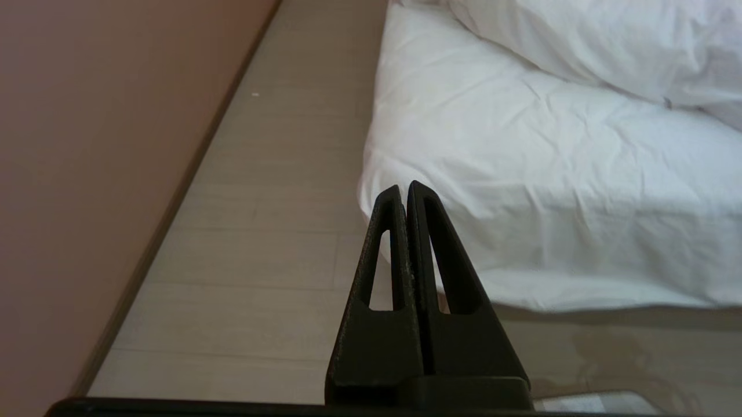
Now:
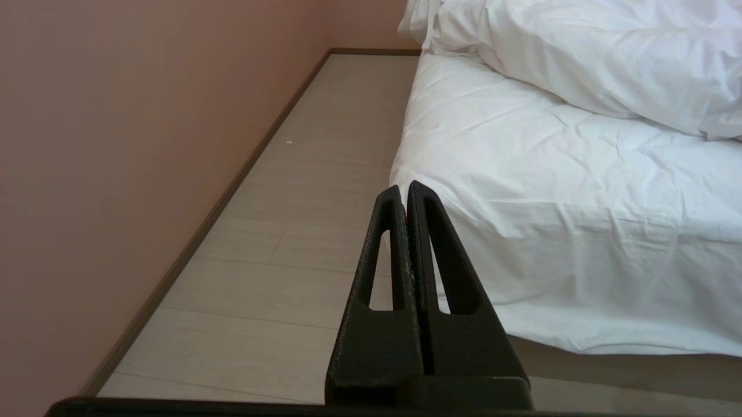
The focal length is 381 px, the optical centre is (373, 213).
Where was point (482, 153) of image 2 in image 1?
[455, 134]
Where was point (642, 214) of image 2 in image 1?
[605, 193]
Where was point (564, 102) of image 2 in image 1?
[537, 68]
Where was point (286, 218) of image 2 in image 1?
[261, 180]
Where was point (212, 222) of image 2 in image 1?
[185, 189]
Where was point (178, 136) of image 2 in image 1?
[136, 105]
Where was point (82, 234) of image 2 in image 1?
[53, 224]
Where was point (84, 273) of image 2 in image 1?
[64, 262]
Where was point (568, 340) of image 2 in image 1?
[535, 301]
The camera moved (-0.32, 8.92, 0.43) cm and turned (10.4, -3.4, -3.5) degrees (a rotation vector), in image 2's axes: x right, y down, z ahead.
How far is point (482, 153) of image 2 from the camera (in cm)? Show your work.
Match in image 1: (455, 134)
Lens distortion: small
Corrected for the turn = (455, 134) rotated by (-10.4, 3.4, 3.5) degrees = (480, 209)
Disparity in y = 209 - 153 = 56 px
Pixels from centre = 209 - 213 = -4 px
Depth = (focal length * move down - pixels from centre * move ahead) / disparity = (381 * 8.92 - (-4) * 0.43) / 56 = (3398.52 - (-1.72)) / 56 = 3400.24 / 56 = 60.7 cm
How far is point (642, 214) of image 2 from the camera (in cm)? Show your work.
Match in image 1: (605, 193)
Lens distortion: small
Corrected for the turn = (605, 193) rotated by (-10.4, 3.4, 3.5) degrees = (639, 279)
Disparity in y = 279 - 214 = 65 px
Pixels from centre = 279 - 213 = 66 px
Depth = (focal length * move down - pixels from centre * move ahead) / disparity = (381 * 8.92 - 66 * 0.43) / 65 = (3398.52 - 28.38) / 65 = 3370.14 / 65 = 51.8 cm
